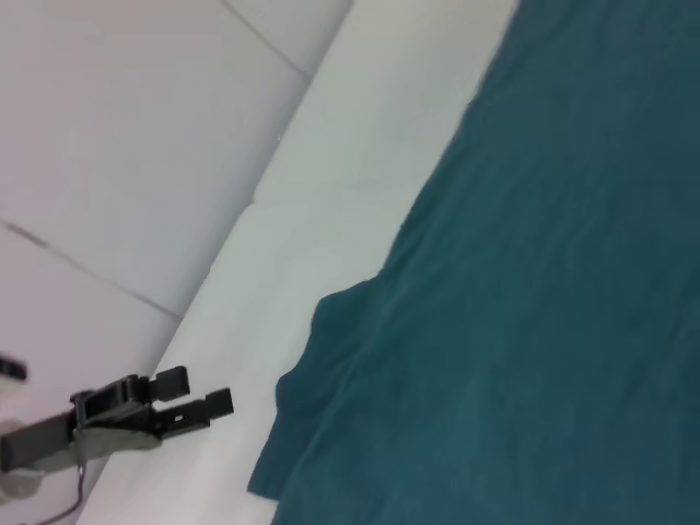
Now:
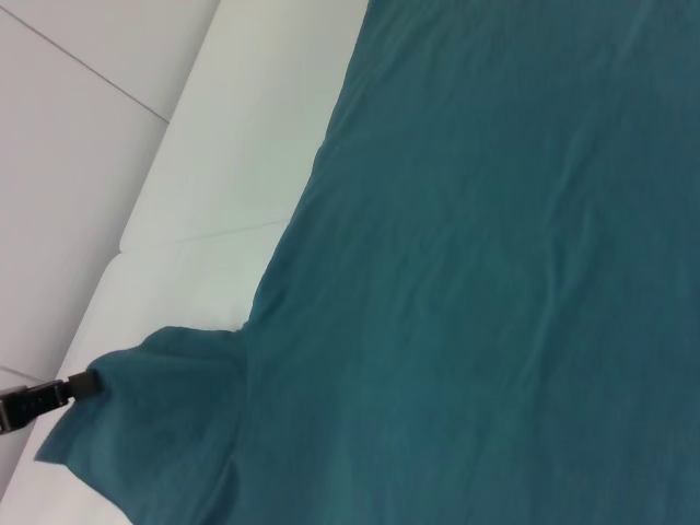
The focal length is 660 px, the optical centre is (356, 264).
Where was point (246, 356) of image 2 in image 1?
[379, 299]
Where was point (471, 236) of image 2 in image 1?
[637, 190]
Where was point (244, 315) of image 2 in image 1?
[378, 265]
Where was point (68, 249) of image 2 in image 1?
[208, 194]
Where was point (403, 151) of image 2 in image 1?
[561, 105]
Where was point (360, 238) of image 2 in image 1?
[507, 191]
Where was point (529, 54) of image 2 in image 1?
out of view
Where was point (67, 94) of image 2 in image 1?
[219, 46]
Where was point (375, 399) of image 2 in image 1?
[516, 348]
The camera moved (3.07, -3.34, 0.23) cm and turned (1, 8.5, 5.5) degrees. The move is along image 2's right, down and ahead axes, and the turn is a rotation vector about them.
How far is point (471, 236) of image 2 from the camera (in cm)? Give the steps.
In image 1: (637, 190)
Lens distortion: small
Without the rotation = (637, 190) rotated by (-1, -8.5, -5.5) degrees = (520, 184)
Disparity in y = 184 - 236 = -52 px
Pixels from centre = 184 - 264 = -80 px
Depth = (focal length * move down - pixels from centre * move ahead) / disparity = (660 * (-3.34) - (-80) * 0.23) / (-52) = (-2204.4 - (-18.4)) / (-52) = -2186 / (-52) = 42.0 cm
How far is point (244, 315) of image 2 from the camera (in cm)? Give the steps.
In image 1: (378, 265)
Lens distortion: small
Without the rotation = (378, 265) rotated by (-1, -8.5, -5.5) degrees = (280, 279)
Disparity in x = 280 - 244 = 36 px
Pixels from centre = 280 - 356 = -76 px
Depth = (focal length * move right - pixels from centre * move ahead) / disparity = (660 * 3.07 - (-76) * 0.23) / 36 = (2026.2 - (-17.48)) / 36 = 2043.68 / 36 = 56.8 cm
